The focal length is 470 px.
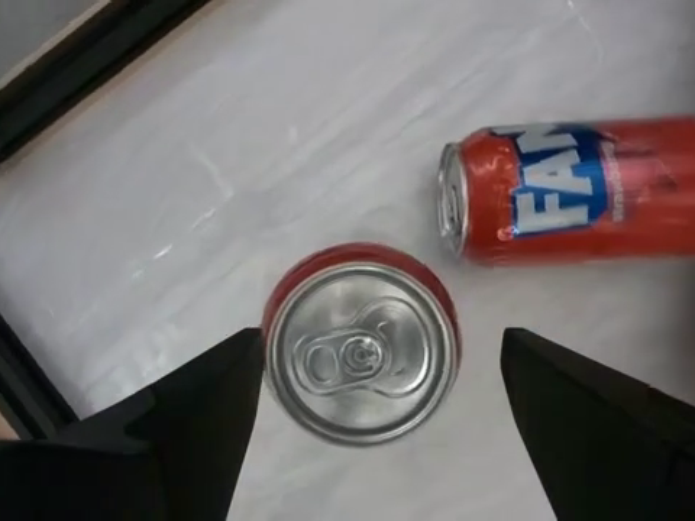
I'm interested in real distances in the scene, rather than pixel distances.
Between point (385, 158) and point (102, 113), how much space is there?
158mm

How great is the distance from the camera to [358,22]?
255mm

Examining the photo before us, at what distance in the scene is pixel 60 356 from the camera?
256 mm

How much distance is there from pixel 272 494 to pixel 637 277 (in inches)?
9.22

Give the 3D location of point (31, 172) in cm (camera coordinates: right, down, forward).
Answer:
(-17.6, -4.9, 25.4)

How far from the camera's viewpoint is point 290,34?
25.4cm

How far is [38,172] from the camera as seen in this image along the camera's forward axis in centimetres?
25.4

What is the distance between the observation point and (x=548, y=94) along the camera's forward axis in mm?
256

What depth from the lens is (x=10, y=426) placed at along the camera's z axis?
0.816 ft

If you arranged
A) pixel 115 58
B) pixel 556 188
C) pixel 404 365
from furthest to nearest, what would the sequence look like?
1. pixel 115 58
2. pixel 556 188
3. pixel 404 365

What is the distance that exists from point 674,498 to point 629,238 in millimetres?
163

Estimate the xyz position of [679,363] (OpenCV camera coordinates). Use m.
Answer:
(0.182, 0.057, 0.259)

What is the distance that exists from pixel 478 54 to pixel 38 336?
289 mm

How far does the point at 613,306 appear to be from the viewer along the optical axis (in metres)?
0.258

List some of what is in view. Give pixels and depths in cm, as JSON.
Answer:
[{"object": "upright red can", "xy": [362, 348], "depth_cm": 13.4}, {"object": "red Fanta can", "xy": [600, 188], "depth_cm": 19.1}]

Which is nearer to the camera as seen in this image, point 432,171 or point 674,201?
point 674,201

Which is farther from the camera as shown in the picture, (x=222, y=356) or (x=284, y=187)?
(x=284, y=187)

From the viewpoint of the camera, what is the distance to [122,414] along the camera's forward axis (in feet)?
0.210
